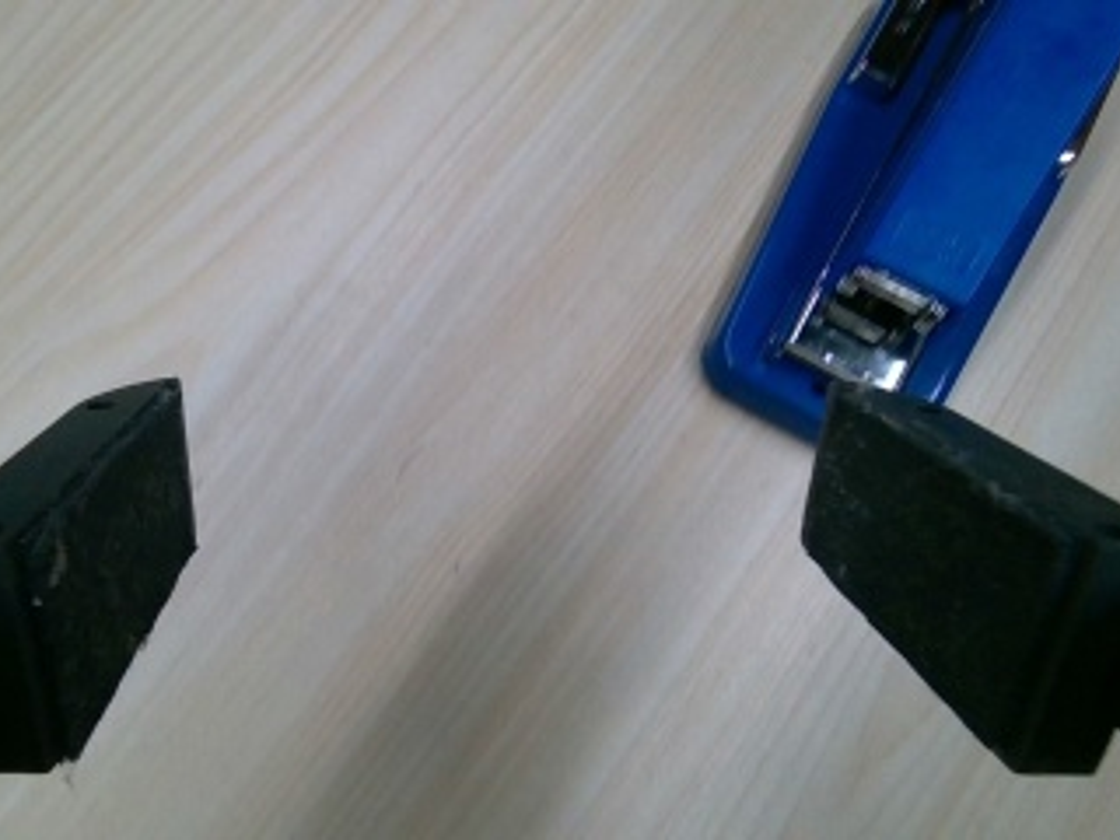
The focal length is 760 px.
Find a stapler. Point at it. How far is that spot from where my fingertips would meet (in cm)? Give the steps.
Where the fingertips would meet: at (516, 433), depth ≈ 11.2 cm
Stapler: at (932, 194), depth ≈ 14.6 cm
Forward = object depth − fingertip depth = 14.6 − 11.2 = 3.4 cm
Right of the fingertips ≈ 8.4 cm
Down from the fingertips ≈ -4.6 cm
Distance = √(forward² + right² + down²) = √(3.4² + 8.4² + (-4.6)²) = 10.2 cm
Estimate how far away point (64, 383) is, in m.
0.184
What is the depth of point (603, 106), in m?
0.204
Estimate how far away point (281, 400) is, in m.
0.181
